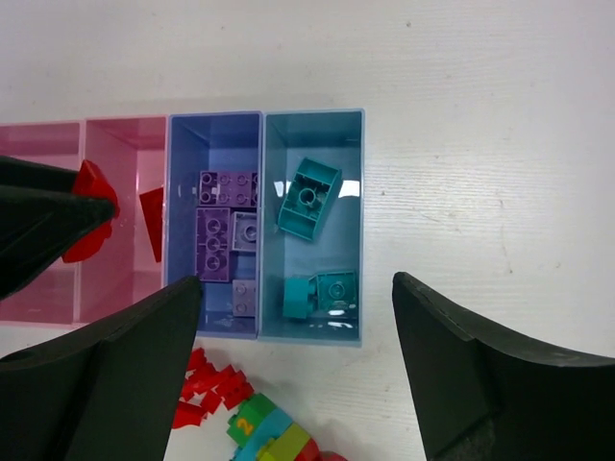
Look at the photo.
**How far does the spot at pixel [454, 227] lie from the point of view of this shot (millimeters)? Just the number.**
323

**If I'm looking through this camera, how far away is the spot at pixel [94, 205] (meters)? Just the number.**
0.236

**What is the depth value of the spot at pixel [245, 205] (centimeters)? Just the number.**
32.7

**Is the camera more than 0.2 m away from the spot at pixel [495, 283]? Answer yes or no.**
Yes.

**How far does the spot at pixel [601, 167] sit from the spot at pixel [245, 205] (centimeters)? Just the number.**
29.6

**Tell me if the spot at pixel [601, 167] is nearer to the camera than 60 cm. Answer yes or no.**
Yes.

